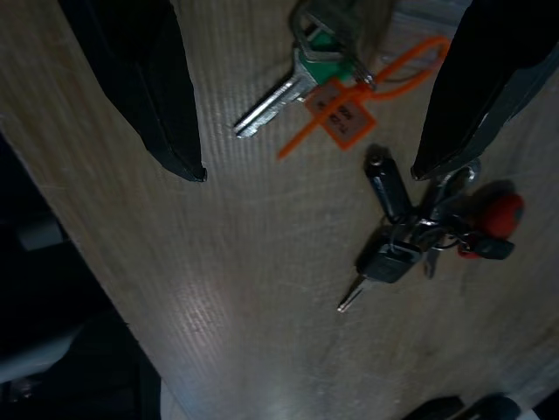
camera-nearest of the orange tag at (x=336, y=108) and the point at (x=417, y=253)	orange tag at (x=336, y=108)
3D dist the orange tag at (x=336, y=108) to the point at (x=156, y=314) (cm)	15.3
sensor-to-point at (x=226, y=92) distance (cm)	12.9
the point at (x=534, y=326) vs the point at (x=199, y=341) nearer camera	point at (x=199, y=341)
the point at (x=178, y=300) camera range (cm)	20.0
